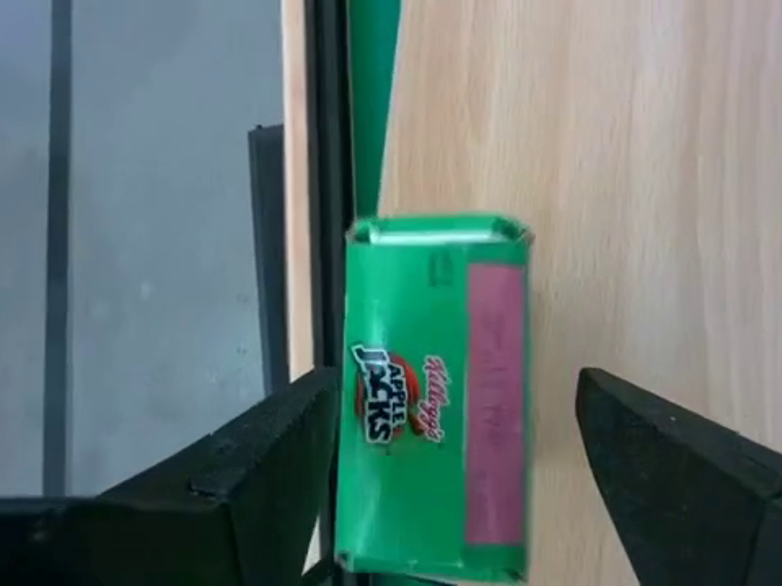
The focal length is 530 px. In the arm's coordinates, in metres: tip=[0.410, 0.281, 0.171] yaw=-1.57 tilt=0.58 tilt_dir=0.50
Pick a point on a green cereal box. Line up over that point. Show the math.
Green cereal box: pixel (435, 399)
Spot straight below the gripper: (458, 389)
Error right in the image ≈ -0.004 m
Error up in the image ≈ -0.002 m
Image right, in the arm's axes = (cos(yaw), sin(yaw)) = (cos(-1.57), sin(-1.57)) = (0.001, -1.000)
Image up, in the arm's axes = (-sin(yaw), cos(yaw)) = (1.000, 0.001)
Move = error right × image right + error up × image up = -0.004 × (0.001, -1.000) + (-0.002) × (1.000, 0.001) = (-0.002, 0.004) m
New position = tip + move = (0.410, 0.281) + (-0.002, 0.004) = (0.408, 0.285) m
Distance to move = √((-0.002)² + 0.004²) = 0.004 m
Lined up already (within 0.02 m)? 0.004 < 0.02, so yes
